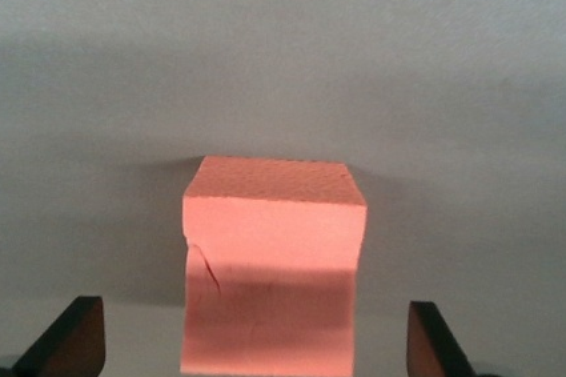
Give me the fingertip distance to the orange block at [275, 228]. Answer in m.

That's about 0.033 meters.

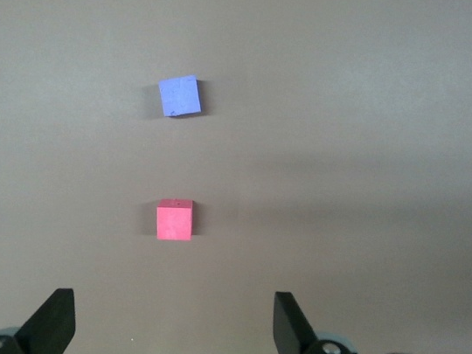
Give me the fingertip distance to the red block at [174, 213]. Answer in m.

That's about 0.430 meters.

